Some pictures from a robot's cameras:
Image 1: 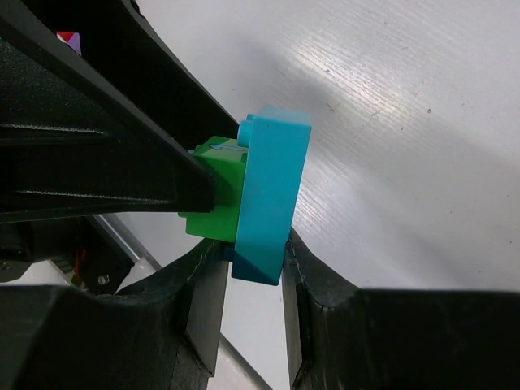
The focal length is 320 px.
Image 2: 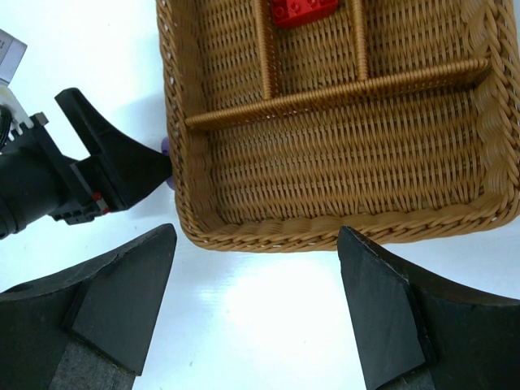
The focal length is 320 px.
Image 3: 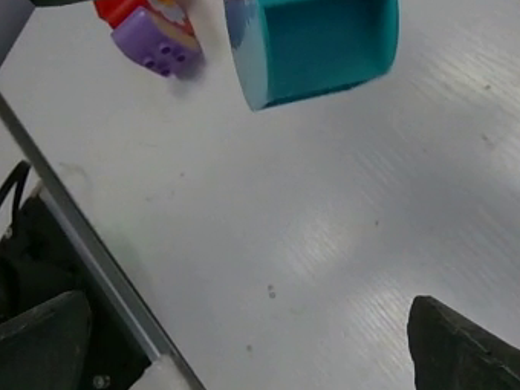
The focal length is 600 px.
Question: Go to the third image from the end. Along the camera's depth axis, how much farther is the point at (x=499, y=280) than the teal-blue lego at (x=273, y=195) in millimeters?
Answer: About 117mm

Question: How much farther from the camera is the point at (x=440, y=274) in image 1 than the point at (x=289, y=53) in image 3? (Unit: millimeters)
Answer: 101mm

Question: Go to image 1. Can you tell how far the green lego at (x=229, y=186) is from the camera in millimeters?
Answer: About 110mm

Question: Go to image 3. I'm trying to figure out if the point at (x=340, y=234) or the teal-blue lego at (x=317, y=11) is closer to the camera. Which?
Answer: The teal-blue lego at (x=317, y=11)

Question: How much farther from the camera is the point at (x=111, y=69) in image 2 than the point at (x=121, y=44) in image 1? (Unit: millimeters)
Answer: 277mm

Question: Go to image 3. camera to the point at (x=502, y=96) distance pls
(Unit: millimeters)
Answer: About 331mm

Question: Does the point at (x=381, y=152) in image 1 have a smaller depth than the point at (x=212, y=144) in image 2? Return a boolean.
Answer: True

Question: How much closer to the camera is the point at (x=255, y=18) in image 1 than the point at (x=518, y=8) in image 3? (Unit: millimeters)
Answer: 44mm

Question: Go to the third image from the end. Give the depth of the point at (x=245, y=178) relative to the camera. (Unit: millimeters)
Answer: About 108mm

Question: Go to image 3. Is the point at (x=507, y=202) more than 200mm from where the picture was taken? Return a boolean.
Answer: True

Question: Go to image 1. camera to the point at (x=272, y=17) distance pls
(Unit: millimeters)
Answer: About 284mm

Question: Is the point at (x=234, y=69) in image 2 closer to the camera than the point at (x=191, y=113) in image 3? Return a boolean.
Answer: True

